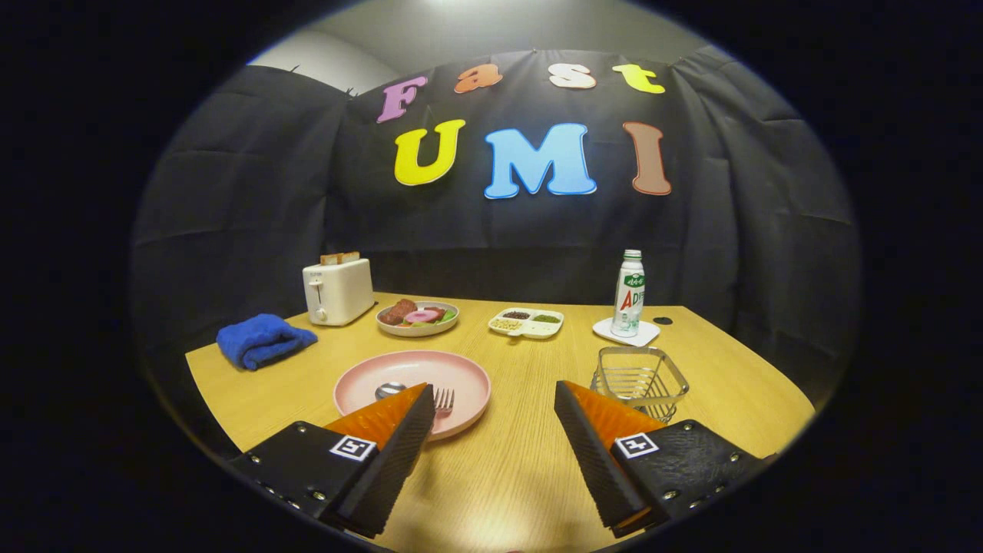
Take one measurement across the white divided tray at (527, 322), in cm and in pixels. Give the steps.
Real span ≈ 16.3 cm
Edge pixels: (490, 320), (561, 326)
Apparent span = √((561 - 490)² + (326 - 320)²) = 71 px
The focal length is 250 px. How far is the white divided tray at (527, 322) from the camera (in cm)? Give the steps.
Distance from the camera = focal length · real span / apparent span = 250 · 16.3 / 71 = 57.4 cm
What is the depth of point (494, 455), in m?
0.197
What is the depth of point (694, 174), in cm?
53.2
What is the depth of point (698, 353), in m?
0.351
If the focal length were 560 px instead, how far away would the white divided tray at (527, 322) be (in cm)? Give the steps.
Distance from the camera = focal length · real span / apparent span = 560 · 16.3 / 71 = 128.6 cm
